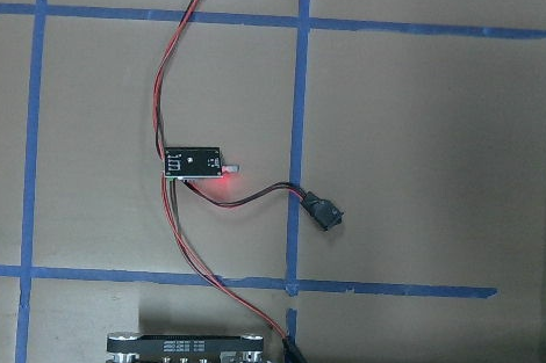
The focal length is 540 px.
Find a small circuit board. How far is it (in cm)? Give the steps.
Position in the image: (194, 165)
Edge pixels: (164, 163), (223, 163)
Size in the image = 223 - 164 = 59 px
True size: about 5.2 cm
Distance from the camera = focal length * true size / size in the image = 540 * 5.2 / 59 = 47.6 cm
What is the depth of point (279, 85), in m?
0.492
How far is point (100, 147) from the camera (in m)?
0.491
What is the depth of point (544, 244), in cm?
48.9
